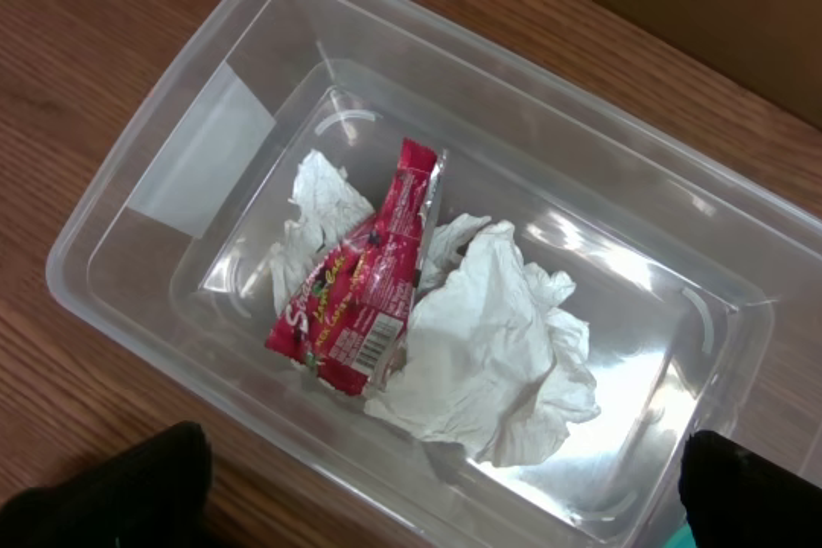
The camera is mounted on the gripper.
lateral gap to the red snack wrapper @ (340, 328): 5.7 centimetres left.
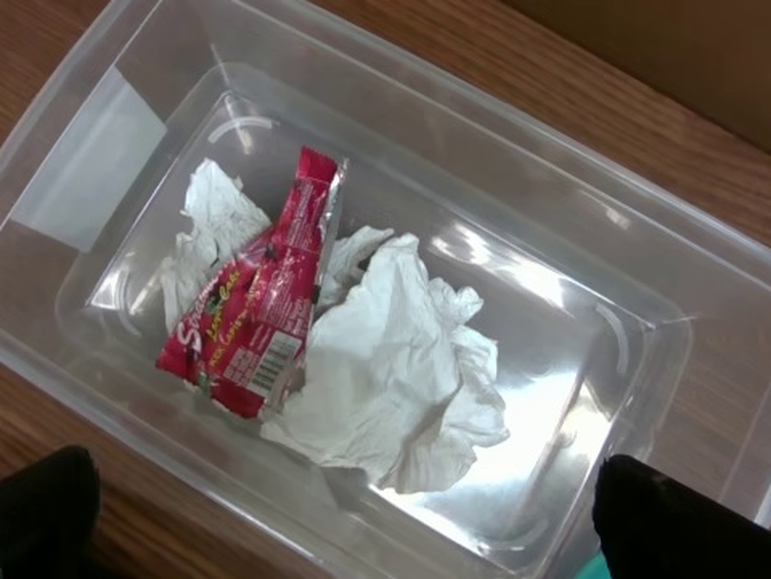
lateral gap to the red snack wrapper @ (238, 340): 5.5 centimetres left.
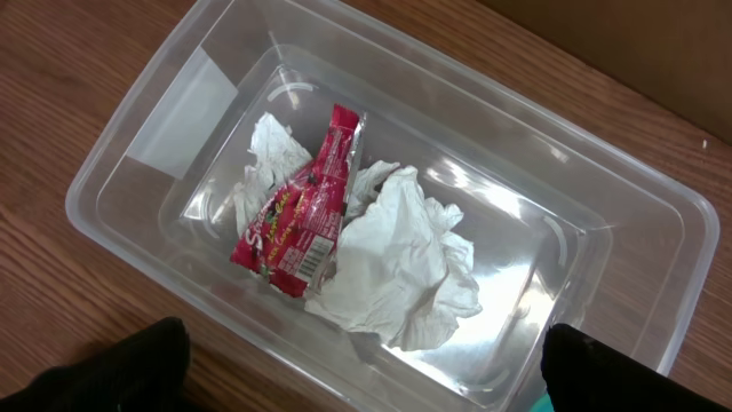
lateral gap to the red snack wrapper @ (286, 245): 5.7 centimetres left.
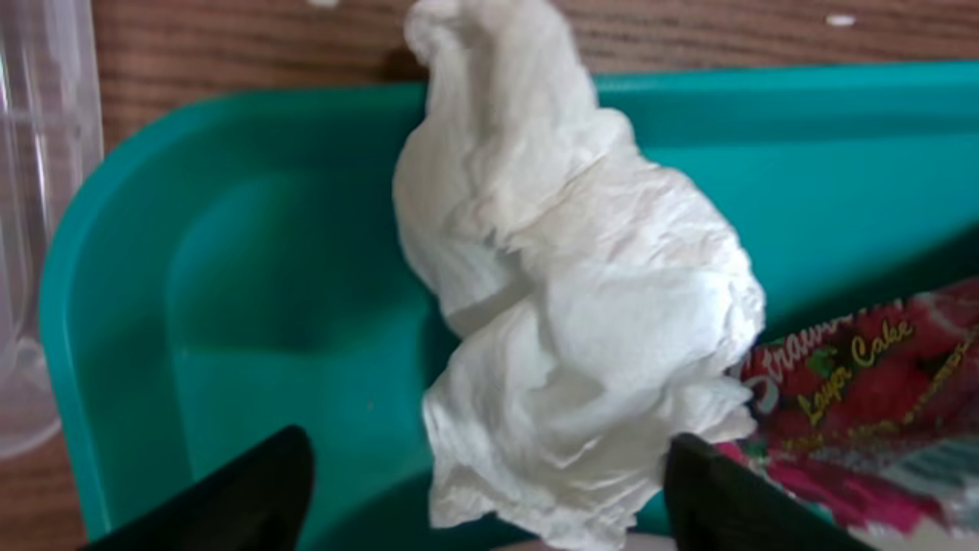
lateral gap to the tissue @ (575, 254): 1.6 centimetres right.
